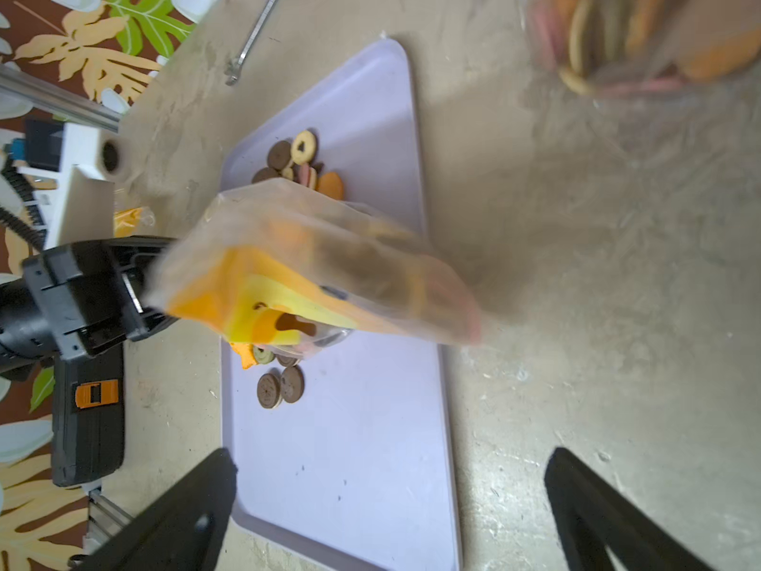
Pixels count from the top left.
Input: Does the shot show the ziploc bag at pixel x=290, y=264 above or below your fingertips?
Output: above
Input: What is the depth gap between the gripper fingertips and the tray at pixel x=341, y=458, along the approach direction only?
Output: 11.3 centimeters
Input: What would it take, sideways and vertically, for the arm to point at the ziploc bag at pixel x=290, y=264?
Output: 4.1 centimeters left; 3.6 centimeters up
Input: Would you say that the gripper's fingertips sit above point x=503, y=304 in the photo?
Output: no
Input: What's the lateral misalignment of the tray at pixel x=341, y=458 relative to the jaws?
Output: 4.0 centimeters left
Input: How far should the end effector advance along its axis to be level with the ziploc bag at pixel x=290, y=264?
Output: 5.8 centimeters
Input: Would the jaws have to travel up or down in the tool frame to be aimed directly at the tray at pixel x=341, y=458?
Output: down
